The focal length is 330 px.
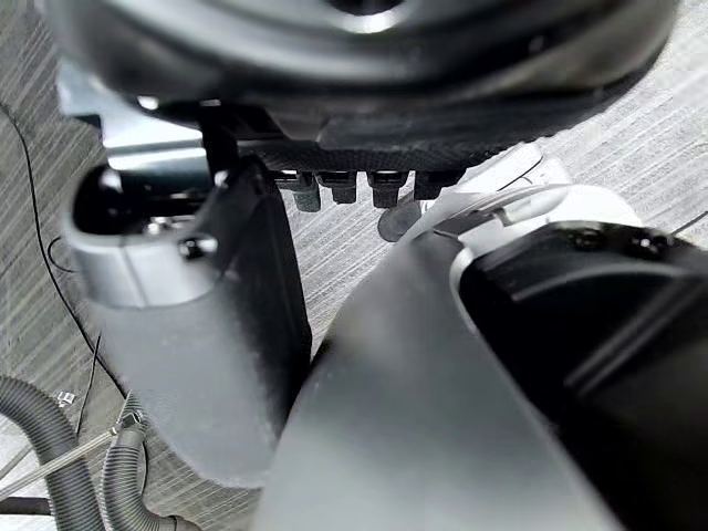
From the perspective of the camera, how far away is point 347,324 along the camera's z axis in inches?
3.47

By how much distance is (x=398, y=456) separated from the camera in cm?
5.4

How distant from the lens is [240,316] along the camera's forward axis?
73 millimetres

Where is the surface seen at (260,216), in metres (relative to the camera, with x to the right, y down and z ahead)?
(-0.025, -0.013, 0.082)

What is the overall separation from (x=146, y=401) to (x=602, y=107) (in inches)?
4.79

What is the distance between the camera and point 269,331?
0.082m

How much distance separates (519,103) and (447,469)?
62 mm

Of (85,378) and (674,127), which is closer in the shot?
(674,127)

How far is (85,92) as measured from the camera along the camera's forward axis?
0.061 metres

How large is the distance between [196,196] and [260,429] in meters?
0.062

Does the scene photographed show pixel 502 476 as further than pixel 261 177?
No

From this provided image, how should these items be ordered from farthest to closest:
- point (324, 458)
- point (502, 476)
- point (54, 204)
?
point (54, 204) → point (324, 458) → point (502, 476)

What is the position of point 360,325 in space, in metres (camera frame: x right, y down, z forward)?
(0.000, 0.013, 0.081)

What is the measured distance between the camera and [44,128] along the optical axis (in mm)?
782

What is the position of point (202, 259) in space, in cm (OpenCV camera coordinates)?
(-3.0, -0.2, 6.3)

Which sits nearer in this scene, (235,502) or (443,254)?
(443,254)

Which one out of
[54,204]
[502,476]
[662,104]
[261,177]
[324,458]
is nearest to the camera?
[502,476]

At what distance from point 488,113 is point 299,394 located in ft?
0.268

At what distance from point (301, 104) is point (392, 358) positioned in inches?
2.00

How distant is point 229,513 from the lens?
3.112ft

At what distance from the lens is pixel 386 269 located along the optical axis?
0.100 m

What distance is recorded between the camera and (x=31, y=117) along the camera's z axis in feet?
2.562

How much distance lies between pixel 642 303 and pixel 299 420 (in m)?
0.073
